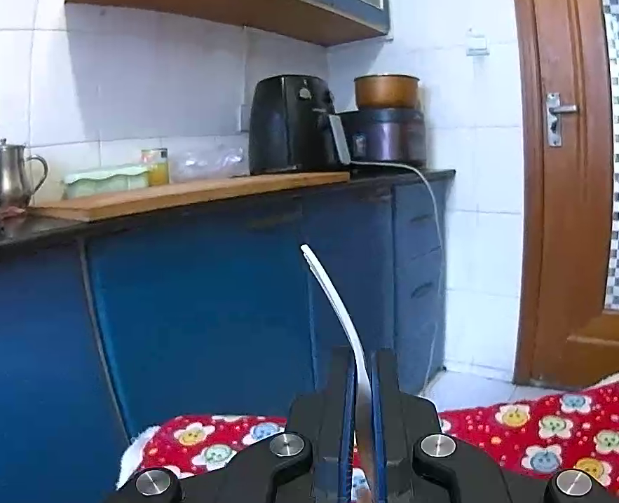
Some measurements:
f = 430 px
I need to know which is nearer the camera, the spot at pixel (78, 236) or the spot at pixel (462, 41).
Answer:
the spot at pixel (78, 236)
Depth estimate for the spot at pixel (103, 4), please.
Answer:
0.930 meters
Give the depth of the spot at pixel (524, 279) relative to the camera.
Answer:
1.348 meters
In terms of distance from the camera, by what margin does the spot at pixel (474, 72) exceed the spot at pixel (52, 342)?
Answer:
0.820 meters
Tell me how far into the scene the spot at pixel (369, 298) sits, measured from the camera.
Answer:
1.122 meters
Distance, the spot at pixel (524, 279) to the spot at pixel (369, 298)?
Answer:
0.619 meters
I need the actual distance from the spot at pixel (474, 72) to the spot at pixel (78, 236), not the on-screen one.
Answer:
1.324 meters
